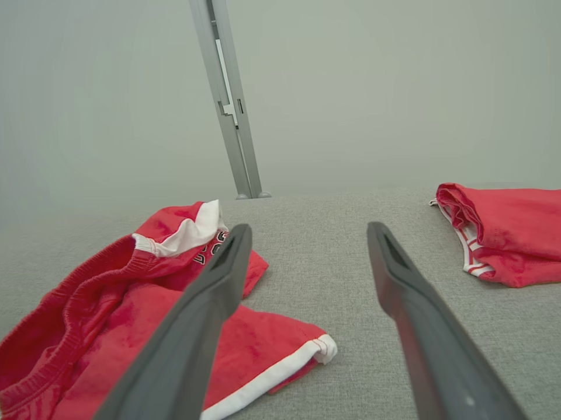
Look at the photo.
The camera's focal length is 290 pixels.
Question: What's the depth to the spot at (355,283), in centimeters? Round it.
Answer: Its depth is about 28 centimeters.

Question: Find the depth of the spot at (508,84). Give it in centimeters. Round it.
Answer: The spot at (508,84) sits about 64 centimeters away.

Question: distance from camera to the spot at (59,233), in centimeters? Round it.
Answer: It's 50 centimeters away.

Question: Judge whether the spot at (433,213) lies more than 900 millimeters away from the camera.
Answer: no

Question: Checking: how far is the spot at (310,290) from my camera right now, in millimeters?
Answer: Looks like 282 millimeters.

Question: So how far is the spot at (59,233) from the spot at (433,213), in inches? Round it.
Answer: ~23 inches

